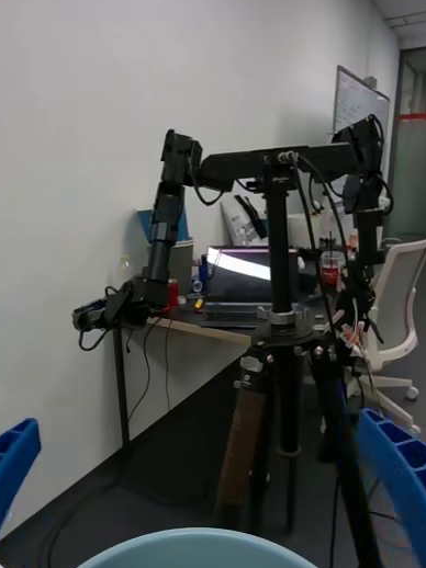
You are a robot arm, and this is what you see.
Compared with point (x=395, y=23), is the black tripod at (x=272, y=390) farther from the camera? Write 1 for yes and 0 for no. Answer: 0
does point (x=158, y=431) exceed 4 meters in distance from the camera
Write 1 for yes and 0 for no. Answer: 0
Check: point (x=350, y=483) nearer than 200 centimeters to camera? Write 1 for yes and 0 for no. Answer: 1
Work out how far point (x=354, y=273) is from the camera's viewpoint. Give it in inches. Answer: around 28.4 inches
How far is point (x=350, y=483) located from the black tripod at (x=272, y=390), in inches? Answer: around 8.1 inches
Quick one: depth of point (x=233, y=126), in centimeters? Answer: around 237.6 centimeters
